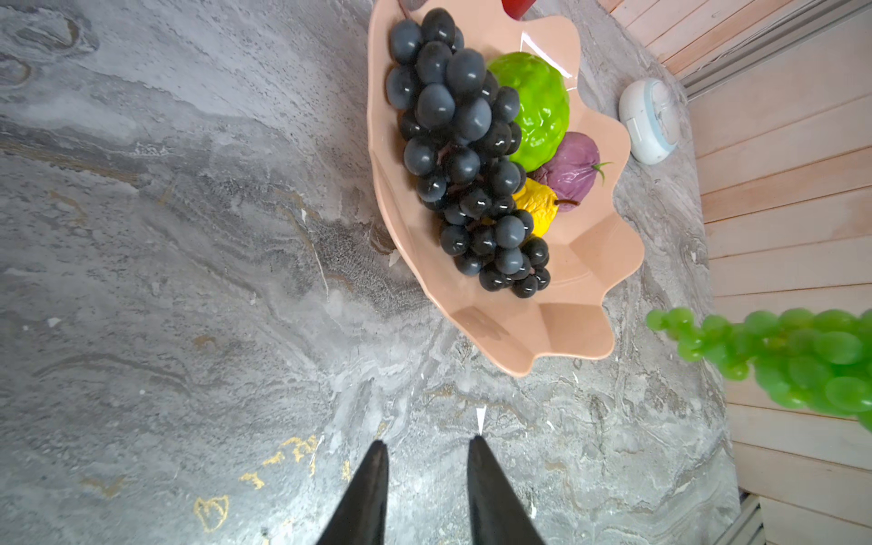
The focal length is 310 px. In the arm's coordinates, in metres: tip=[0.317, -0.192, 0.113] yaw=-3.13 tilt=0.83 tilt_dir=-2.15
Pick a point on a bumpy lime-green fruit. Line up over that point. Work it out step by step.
Bumpy lime-green fruit: pixel (522, 71)
Spot straight below the gripper: (333, 404)
Error right in the image ≈ 0.086 m
Error up in the image ≈ 0.190 m
Image right, in the arm's axes = (cos(yaw), sin(yaw)) = (cos(-3.13), sin(-3.13)) = (-1.000, -0.012)
Image up, in the arm's axes = (-sin(yaw), cos(yaw)) = (0.012, -1.000)
Move = error right · image right + error up · image up = 0.086 · (-1.000, -0.012) + 0.190 · (0.012, -1.000) = (-0.084, -0.191) m
New position = tip + move = (0.317, -0.192) + (-0.084, -0.191) = (0.233, -0.383) m
Length of the move = √((-0.084)² + (-0.191)²) = 0.209 m
Lined up before moving (within 0.02 m)? 0.209 ≥ 0.02, so no
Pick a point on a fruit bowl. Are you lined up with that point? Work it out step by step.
Fruit bowl: pixel (558, 322)
Spot straight below the gripper: (333, 404)
Error right in the image ≈ 0.153 m
Error up in the image ≈ 0.047 m
Image right, in the arm's axes = (cos(yaw), sin(yaw)) = (cos(-3.13), sin(-3.13)) = (-1.000, -0.012)
Image up, in the arm's axes = (-sin(yaw), cos(yaw)) = (0.012, -1.000)
Move = error right · image right + error up · image up = 0.153 · (-1.000, -0.012) + 0.047 · (0.012, -1.000) = (-0.152, -0.049) m
New position = tip + move = (0.317, -0.192) + (-0.152, -0.049) = (0.165, -0.241) m
Length of the move = √((-0.152)² + (-0.049)²) = 0.160 m
Lined up (within 0.02 m)? 0.160 ≥ 0.02, so no
